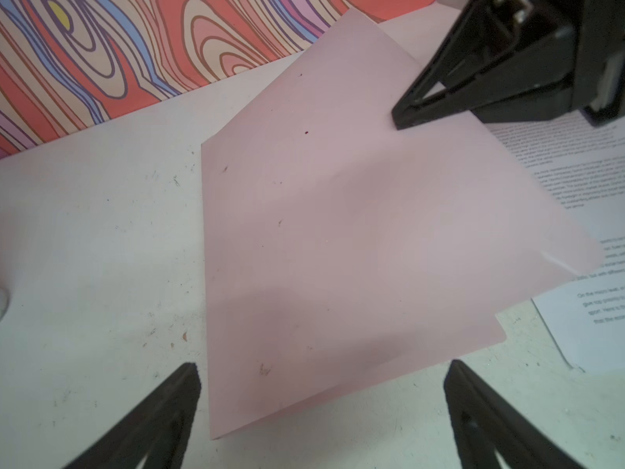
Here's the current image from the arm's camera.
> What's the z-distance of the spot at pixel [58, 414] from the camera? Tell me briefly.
Around 9.1 inches.
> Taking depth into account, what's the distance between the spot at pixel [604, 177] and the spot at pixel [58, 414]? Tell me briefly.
Estimated: 21.6 inches.
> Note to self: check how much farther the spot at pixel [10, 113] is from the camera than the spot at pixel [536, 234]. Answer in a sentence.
The spot at pixel [10, 113] is 13.4 inches farther back.
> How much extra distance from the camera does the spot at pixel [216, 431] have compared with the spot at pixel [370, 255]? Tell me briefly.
About 2.0 inches.
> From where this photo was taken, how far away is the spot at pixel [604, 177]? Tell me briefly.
10.1 inches or so.
